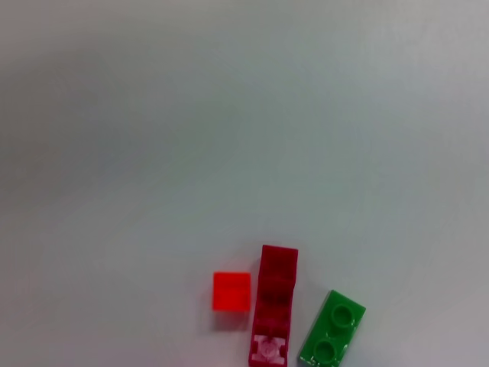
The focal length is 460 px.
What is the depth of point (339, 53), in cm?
22.8
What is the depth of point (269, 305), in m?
0.196
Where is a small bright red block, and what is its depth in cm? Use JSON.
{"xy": [231, 290], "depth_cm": 19.5}
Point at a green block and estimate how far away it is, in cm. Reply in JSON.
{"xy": [334, 336], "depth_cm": 19.0}
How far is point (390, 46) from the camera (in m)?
0.228
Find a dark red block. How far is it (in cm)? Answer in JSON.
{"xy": [275, 302], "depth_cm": 19.6}
